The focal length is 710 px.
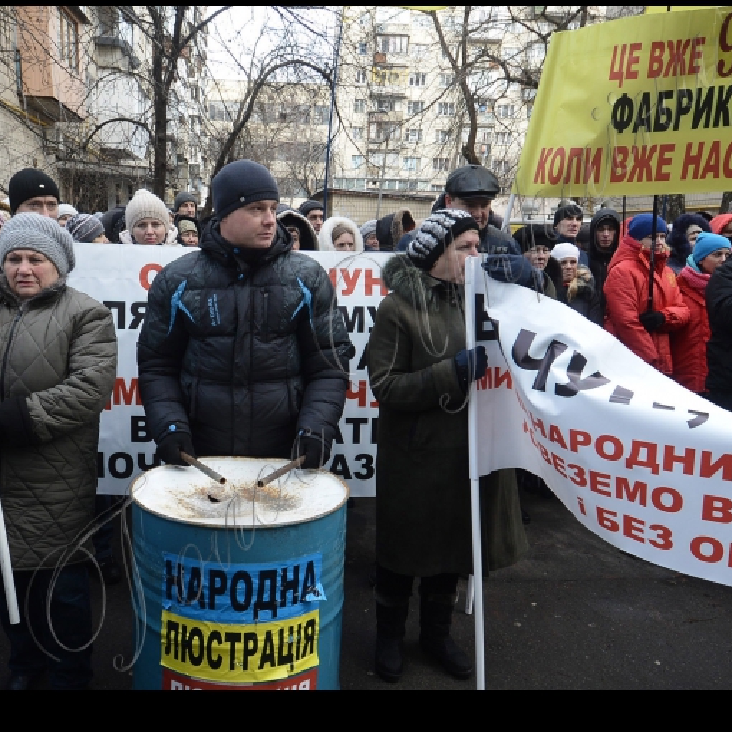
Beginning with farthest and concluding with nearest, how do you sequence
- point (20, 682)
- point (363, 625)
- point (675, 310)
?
point (675, 310) > point (363, 625) > point (20, 682)

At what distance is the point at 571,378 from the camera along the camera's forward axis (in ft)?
7.85

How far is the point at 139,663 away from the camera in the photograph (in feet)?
7.59

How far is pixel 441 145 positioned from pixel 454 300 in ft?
52.5

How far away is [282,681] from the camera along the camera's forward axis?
7.15 feet

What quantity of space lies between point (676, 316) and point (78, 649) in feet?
13.0

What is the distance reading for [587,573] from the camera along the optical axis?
428 centimetres

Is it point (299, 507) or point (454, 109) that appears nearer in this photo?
point (299, 507)

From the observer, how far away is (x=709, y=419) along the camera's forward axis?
7.07ft

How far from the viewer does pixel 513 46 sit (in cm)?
2010

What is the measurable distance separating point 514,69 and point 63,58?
11777 mm

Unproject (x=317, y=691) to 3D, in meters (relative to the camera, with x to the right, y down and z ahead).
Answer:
(-0.15, 1.03, 2.28)

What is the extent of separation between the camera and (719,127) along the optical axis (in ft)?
9.37

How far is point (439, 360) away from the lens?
2824mm

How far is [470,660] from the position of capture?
3.25 m

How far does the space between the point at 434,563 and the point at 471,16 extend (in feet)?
54.5

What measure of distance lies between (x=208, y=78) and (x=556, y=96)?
8.90 metres

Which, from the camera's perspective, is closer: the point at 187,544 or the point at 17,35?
the point at 187,544

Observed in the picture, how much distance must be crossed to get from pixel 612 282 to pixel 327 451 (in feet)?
9.21

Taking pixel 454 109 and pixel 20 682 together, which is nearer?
pixel 20 682

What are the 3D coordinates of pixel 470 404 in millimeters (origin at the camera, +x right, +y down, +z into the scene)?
(386, 140, 2645)

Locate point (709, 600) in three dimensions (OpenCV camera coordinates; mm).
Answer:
(1903, 1298, 3961)

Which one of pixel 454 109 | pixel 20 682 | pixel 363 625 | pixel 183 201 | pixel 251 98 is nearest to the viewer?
pixel 20 682
